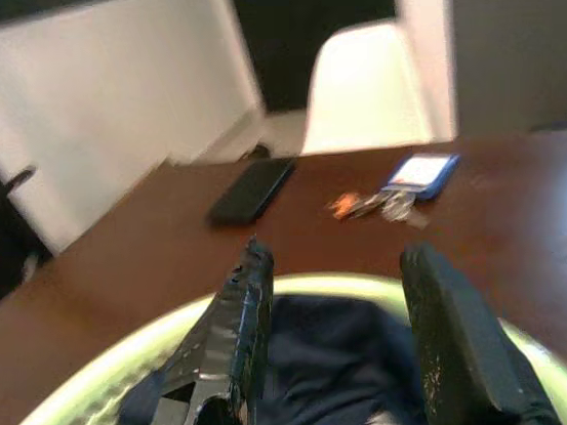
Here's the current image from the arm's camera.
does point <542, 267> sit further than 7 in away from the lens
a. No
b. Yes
b. Yes
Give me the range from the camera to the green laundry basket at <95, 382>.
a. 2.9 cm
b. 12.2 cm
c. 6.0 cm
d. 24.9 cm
d. 24.9 cm
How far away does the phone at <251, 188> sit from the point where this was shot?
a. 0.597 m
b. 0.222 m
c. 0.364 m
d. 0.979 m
a. 0.597 m
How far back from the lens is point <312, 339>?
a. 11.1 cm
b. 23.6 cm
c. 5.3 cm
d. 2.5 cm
b. 23.6 cm
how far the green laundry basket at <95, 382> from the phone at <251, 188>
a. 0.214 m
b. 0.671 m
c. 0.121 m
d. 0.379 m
d. 0.379 m
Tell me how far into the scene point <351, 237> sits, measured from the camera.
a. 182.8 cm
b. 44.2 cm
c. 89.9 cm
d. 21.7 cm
b. 44.2 cm
